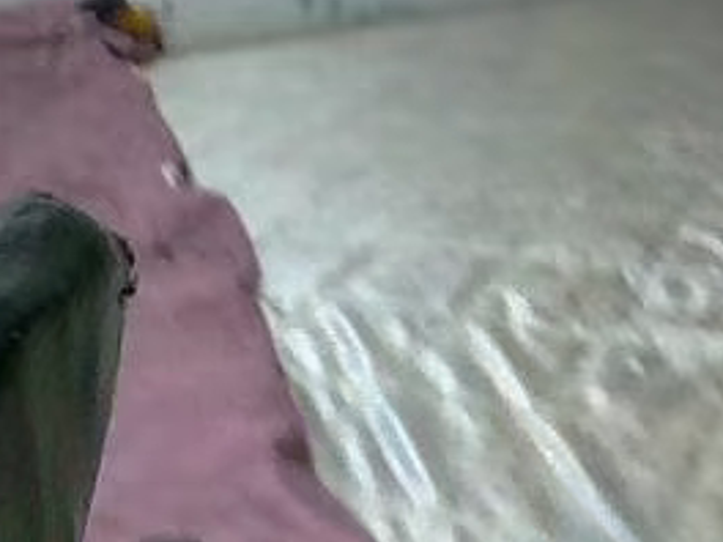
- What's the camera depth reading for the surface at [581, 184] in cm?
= 90.2
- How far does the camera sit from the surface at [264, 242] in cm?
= 86.1
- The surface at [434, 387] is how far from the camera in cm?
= 64.0
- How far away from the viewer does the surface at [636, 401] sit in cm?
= 60.5
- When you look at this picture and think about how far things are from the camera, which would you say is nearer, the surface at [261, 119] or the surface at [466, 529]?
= surface at [466, 529]
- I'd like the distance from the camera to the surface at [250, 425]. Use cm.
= 55.3
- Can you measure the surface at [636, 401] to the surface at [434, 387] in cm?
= 11.2
